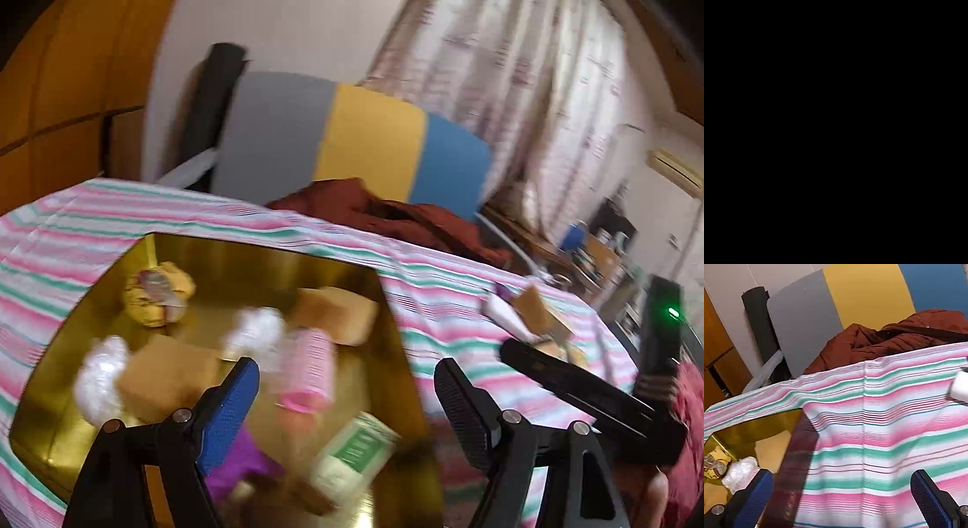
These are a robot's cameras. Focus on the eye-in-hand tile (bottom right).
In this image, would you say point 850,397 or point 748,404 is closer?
point 850,397

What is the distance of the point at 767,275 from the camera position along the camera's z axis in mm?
1016

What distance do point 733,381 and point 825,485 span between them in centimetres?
127.6

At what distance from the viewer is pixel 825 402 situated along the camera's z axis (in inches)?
13.58

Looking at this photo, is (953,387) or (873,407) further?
(873,407)

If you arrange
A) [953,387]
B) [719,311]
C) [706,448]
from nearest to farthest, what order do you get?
1. [953,387]
2. [706,448]
3. [719,311]

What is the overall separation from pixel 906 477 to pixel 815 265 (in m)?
1.238

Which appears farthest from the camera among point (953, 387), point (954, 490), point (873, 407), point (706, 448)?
point (706, 448)

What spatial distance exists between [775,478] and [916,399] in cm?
22.1

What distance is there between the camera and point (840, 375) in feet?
1.372

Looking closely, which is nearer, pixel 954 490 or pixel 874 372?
pixel 954 490

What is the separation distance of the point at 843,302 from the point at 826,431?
79.1 cm

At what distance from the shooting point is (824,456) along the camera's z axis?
23.5cm

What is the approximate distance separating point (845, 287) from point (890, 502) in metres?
0.942

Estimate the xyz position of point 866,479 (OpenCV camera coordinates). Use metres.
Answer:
(0.032, 0.090, 0.185)

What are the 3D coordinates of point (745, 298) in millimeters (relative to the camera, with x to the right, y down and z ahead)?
(-594, -660, 1010)

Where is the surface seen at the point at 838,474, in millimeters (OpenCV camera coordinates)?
(3, 91, 203)

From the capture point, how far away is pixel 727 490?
0.228 metres

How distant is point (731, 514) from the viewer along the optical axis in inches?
2.42

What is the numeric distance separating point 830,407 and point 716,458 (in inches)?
9.51

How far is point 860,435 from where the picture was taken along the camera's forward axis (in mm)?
246

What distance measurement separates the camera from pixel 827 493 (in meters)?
0.186

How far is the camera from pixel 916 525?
125 millimetres
